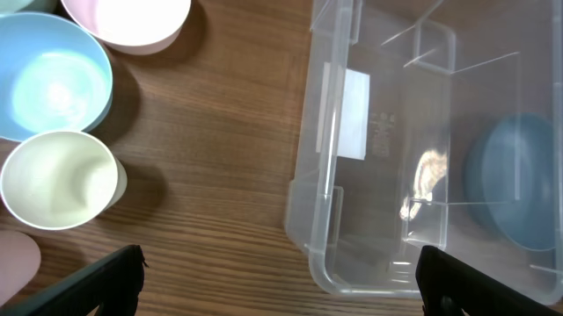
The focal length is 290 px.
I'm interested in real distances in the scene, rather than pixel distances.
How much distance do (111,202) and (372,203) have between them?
301 mm

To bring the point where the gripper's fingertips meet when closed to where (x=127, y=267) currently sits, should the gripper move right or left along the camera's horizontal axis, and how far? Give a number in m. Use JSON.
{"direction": "left", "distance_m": 0.046}

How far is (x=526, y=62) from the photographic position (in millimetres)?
343

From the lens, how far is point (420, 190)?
404mm

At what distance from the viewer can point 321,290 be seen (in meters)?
0.347

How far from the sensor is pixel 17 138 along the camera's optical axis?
25.7cm

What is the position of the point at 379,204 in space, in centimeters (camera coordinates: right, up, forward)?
(13.1, -6.1, 38.3)

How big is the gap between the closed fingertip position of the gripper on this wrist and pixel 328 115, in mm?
163

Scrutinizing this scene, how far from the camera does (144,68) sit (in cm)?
32.1

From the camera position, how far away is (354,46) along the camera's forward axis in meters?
0.399

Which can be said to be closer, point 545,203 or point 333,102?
point 333,102

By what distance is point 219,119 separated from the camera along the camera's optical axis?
337mm

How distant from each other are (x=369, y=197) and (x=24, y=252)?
14.63 inches

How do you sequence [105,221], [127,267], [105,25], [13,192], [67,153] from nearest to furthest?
[127,267] → [13,192] → [67,153] → [105,221] → [105,25]

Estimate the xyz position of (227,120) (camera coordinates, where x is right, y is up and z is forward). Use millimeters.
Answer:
(-65, 46, 340)

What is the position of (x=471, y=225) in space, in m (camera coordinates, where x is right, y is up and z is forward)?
(0.260, -0.091, 0.389)

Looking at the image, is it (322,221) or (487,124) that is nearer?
(322,221)

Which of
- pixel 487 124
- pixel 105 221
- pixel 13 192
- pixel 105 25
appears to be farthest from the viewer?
pixel 487 124

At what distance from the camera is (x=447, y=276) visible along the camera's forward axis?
7.9cm

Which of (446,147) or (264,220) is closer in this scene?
(264,220)

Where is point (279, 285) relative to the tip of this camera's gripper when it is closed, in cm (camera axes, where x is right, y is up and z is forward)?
(-0.2, -11.6, 23.9)

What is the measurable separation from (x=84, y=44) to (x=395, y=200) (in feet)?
1.335

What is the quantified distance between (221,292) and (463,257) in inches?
13.02

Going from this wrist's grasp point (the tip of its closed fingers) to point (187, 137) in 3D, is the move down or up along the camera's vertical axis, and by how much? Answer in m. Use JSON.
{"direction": "up", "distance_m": 0.058}

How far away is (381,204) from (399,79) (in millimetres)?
184

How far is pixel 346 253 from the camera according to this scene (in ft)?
1.187

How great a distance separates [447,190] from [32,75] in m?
0.530
